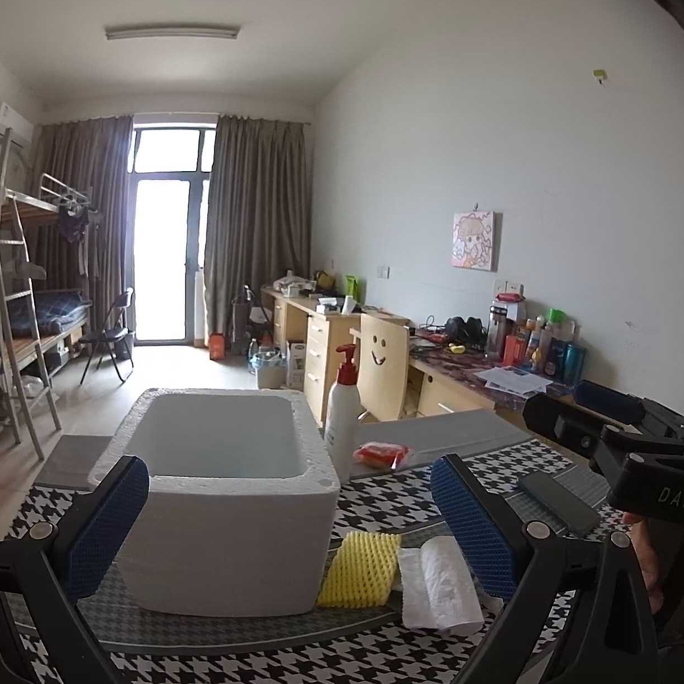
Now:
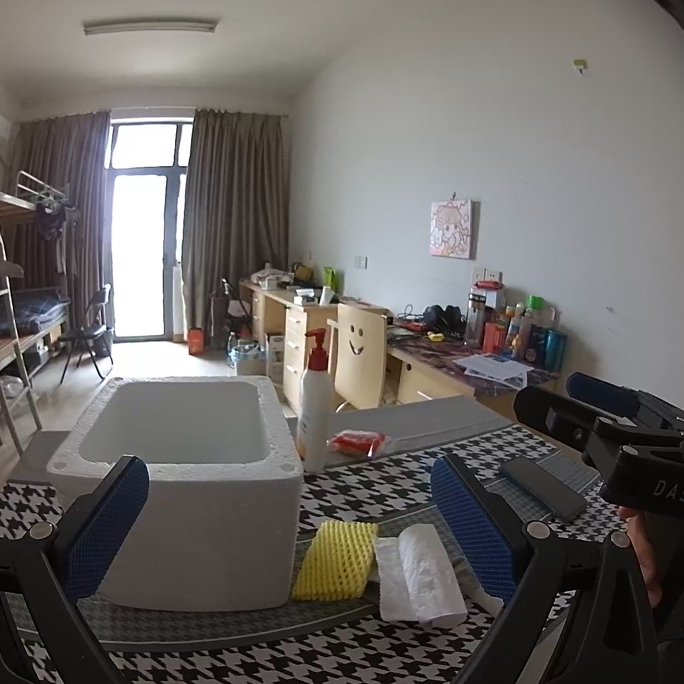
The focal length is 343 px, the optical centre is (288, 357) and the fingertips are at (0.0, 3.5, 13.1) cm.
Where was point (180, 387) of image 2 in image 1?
[216, 400]
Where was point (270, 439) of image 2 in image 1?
[307, 455]
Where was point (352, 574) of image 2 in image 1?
[376, 583]
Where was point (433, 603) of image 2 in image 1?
[452, 611]
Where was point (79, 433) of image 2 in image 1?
[119, 444]
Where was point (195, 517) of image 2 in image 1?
[234, 528]
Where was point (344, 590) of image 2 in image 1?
[369, 598]
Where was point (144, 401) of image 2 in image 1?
[178, 412]
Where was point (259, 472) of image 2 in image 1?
[298, 487]
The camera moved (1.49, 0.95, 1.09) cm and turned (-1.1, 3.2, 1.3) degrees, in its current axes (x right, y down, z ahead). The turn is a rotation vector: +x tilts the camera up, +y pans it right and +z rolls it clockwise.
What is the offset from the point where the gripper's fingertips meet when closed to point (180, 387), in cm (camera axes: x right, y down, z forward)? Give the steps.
In image 1: (216, 400)
Lens distortion: too large to triangulate
Depth ≈ 33.4 cm
Right of the camera ≈ -11.0 cm
Down from the camera ≈ 3.0 cm
Offset = (right, down, depth) - fingertips = (-11.0, 3.0, 33.4) - (0.0, 3.5, 13.1) = (-11.0, -0.5, 20.3) cm
Between the fingers? no
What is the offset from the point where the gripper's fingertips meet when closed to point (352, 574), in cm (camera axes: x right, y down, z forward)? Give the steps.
In image 1: (376, 583)
Lens distortion: too large to triangulate
Depth ≈ 25.4 cm
Right of the camera ≈ 5.6 cm
Down from the camera ≈ 19.1 cm
Offset = (right, down, depth) - fingertips = (5.6, 19.1, 25.4) - (0.0, 3.5, 13.1) = (5.6, 15.6, 12.3) cm
Between the fingers? no
